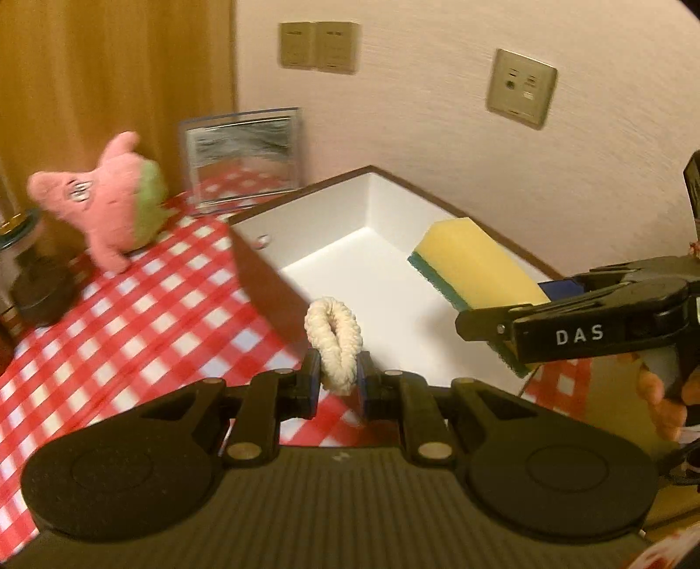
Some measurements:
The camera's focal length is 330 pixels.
What is the distance between the camera and point (419, 53)? Tell me briefly. Answer: 368 mm from the camera.
What distance separates point (419, 53) from point (563, 118)? Answer in a sentence. Answer: It's about 215 mm.
How much distance separates the camera from point (317, 74)? Answer in a sentence. Answer: The depth is 481 mm.
How far back from the lens is point (336, 291)? Tell me briefly. Answer: Roughly 438 mm.
